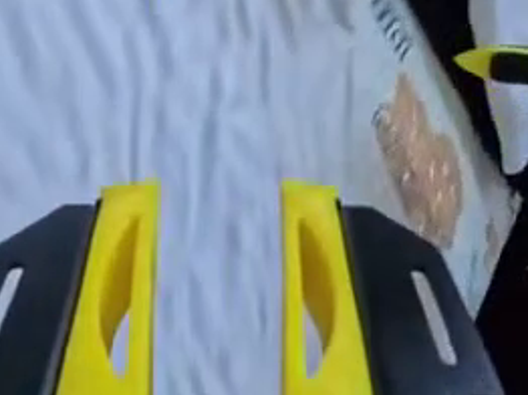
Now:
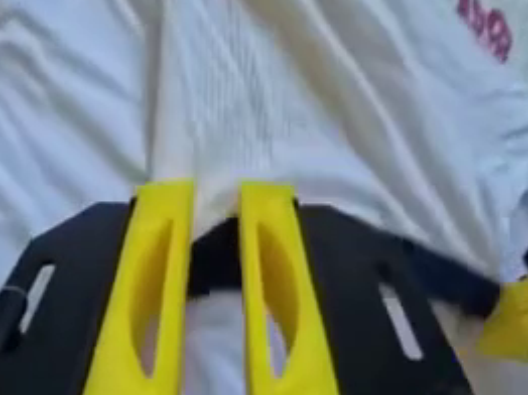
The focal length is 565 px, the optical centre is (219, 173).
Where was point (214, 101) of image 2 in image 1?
[130, 9]
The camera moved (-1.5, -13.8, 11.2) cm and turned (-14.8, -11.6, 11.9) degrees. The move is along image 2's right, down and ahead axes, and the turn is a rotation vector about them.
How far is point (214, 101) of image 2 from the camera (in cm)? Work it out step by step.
Match in image 1: (130, 9)
Lens distortion: small
With the camera's turn undone = (130, 9) rotated by (14.8, 11.6, -11.9) degrees = (190, -148)
Disparity in y = -148 - 101 = -249 px
Pixels from centre = -148 - 173 = -321 px
Depth = (focal length × move down - pixels from centre × move ahead) / disparity = (565 × (-13.8) - (-321) × 11.2) / (-249) = (-7797 - (-3595.2)) / (-249) = -4201.8 / (-249) = 16.9 cm
